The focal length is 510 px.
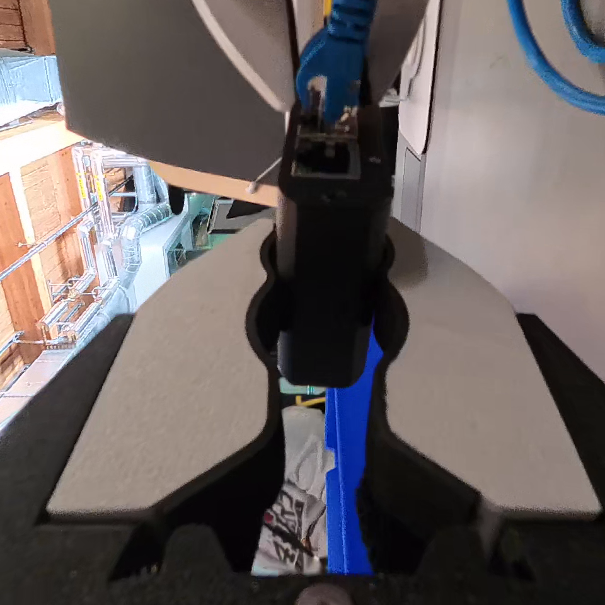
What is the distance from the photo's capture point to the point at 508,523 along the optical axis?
62 millimetres

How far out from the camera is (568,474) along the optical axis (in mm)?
66

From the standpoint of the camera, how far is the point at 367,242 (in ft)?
0.304

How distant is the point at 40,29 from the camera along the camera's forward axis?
15.395 feet

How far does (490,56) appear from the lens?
0.311 meters

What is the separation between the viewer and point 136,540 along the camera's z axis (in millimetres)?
65

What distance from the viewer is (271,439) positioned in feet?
0.239
